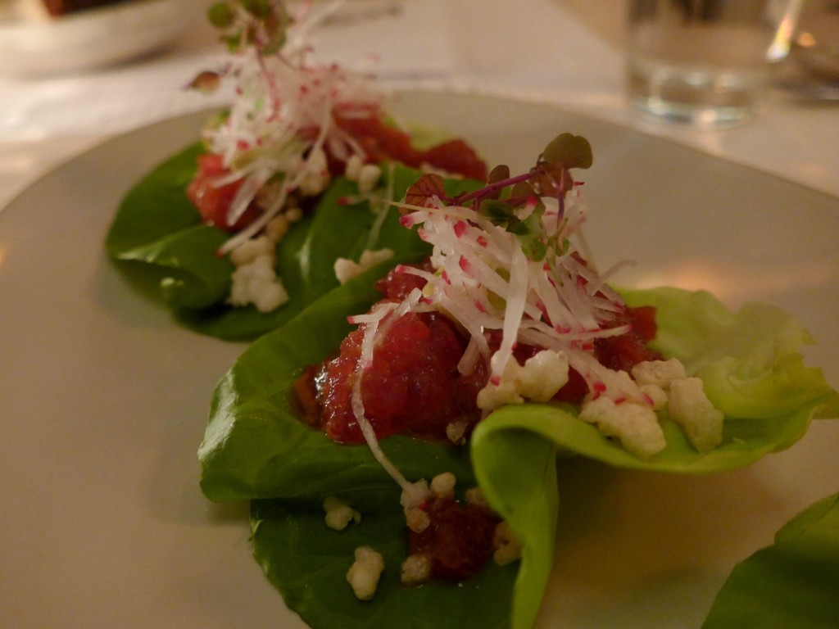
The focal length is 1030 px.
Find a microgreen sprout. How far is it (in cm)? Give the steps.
Location: (519, 194)
Endpoints: (409, 205), (590, 165)
Apparent size = √((590 − 409)² + (205 − 165)²) = 185 px
Real size ≈ 3.0 cm
Distance from the camera = focal length × real size / apparent size = 1030 × 3.0 / 185 = 16.7 cm
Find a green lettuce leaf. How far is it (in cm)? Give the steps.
Location: (204, 277)
Endpoints: (108, 254), (473, 186)
Apparent size = √((473 − 108)² + (254 − 186)²) = 371 px
Real size ≈ 8.5 cm
Distance from the camera = focal length × real size / apparent size = 1030 × 8.5 / 371 = 23.6 cm
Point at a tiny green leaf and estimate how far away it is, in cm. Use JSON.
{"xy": [569, 151], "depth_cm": 16.4}
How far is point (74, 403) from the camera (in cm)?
19.0
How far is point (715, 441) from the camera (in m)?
0.161
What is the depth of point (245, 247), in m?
0.236
